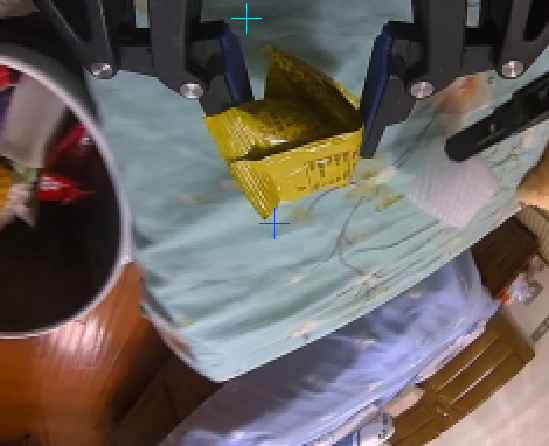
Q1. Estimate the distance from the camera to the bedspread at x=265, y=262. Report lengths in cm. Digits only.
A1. 22.9

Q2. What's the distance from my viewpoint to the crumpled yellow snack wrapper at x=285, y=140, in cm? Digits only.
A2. 9.4

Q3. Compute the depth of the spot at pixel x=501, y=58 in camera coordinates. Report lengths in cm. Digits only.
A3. 5.4

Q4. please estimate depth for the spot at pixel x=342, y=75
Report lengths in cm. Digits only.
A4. 15.6

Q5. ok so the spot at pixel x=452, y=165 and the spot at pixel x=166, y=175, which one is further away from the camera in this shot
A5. spot at pixel x=452, y=165

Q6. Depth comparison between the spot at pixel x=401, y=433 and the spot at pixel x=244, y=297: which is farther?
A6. spot at pixel x=401, y=433

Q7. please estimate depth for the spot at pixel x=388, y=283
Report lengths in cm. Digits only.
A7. 37.8

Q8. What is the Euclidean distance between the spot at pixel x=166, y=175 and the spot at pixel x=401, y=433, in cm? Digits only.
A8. 282.3

